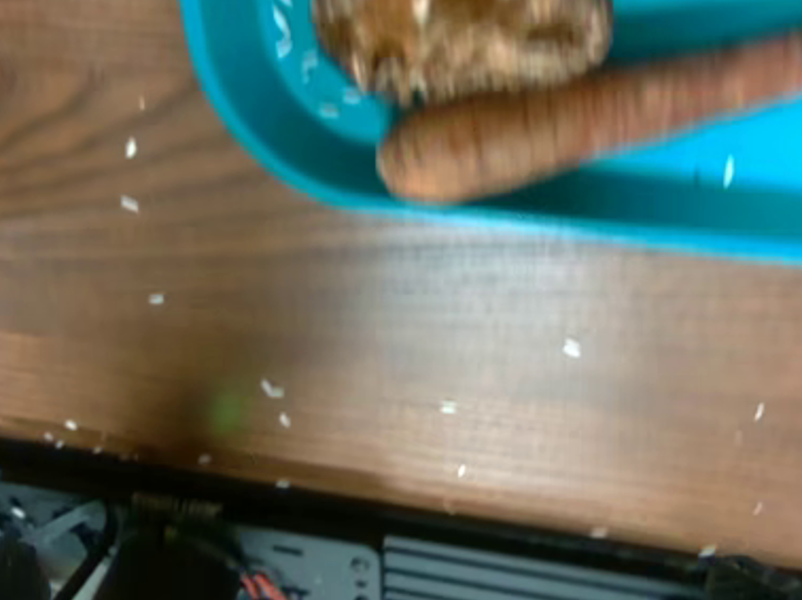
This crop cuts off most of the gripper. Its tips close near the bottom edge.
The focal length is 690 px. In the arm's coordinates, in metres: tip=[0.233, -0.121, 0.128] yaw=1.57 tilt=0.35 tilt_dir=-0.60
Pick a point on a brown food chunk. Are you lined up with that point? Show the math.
Brown food chunk: pixel (444, 26)
Where the gripper would land: (462, 183)
Error right in the picture ≈ -0.008 m
Error up in the picture ≈ 0.036 m
Picture right, in the arm's axes = (cos(yaw), sin(yaw)) = (cos(1.57), sin(1.57)) = (0.001, 1.000)
Picture up, in the arm's axes = (-sin(yaw), cos(yaw)) = (-1.000, 0.001)
Move = error right · picture right + error up · picture up = -0.008 · (0.001, 1.000) + 0.036 · (-1.000, 0.001) = (-0.036, -0.008) m
Target = tip + move = (0.233, -0.121) + (-0.036, -0.008) = (0.197, -0.129) m
Length of the move = √((-0.036)² + (-0.008)²) = 0.037 m
Lined up (within 0.02 m)? 0.037 ≥ 0.02, so no
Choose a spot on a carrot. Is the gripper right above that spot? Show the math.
Carrot: pixel (472, 147)
Where the gripper would land: (462, 183)
Error right in the picture ≈ 0.001 m
Error up in the picture ≈ 0.010 m
Picture right, in the arm's axes = (cos(yaw), sin(yaw)) = (cos(1.57), sin(1.57)) = (0.001, 1.000)
Picture up, in the arm's axes = (-sin(yaw), cos(yaw)) = (-1.000, 0.001)
Move = error right · picture right + error up · picture up = 0.001 · (0.001, 1.000) + 0.010 · (-1.000, 0.001) = (-0.010, 0.001) m
Target = tip + move = (0.233, -0.121) + (-0.010, 0.001) = (0.223, -0.120) m
Length of the move = √((-0.010)² + 0.001²) = 0.010 m
Lined up (within 0.02 m)? 0.010 < 0.02, so yes
